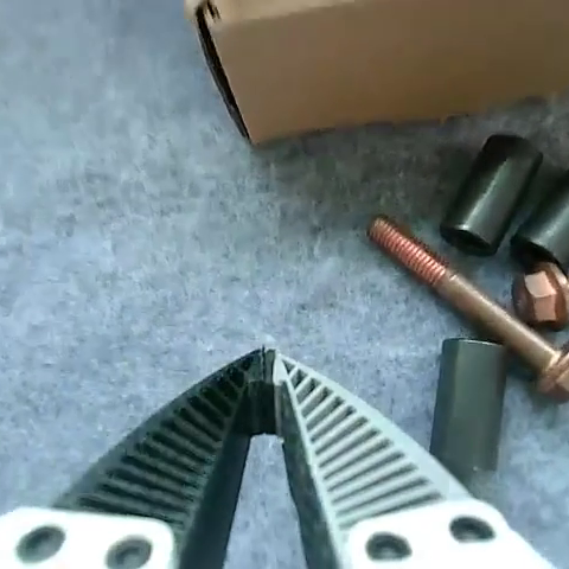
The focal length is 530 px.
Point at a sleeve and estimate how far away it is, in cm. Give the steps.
Pixel: (470, 402)
Edges: (435, 406), (501, 414)
Apparent size = √((501 - 435)² + (414 - 406)²) = 66 px
True size ≈ 1.8 cm
Depth = focal length × true size / apparent size = 530 × 1.8 / 66 = 14.5 cm
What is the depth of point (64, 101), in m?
0.214
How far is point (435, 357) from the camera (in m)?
0.170
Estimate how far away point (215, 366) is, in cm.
17.9
